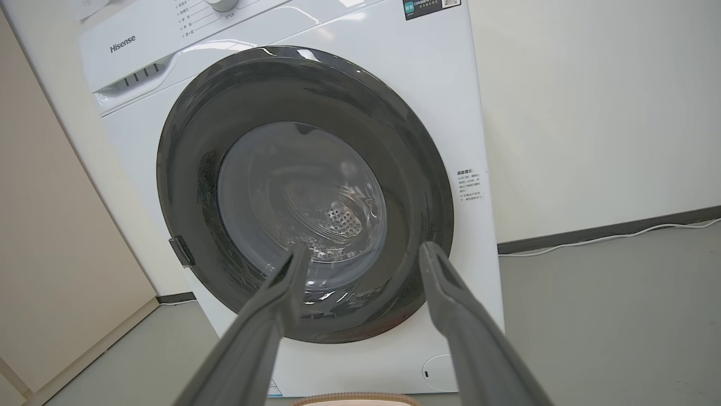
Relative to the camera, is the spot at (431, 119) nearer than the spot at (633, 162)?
Yes.
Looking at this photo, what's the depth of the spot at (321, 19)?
Roughly 32.6 cm.
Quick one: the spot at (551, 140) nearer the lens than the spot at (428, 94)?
No.
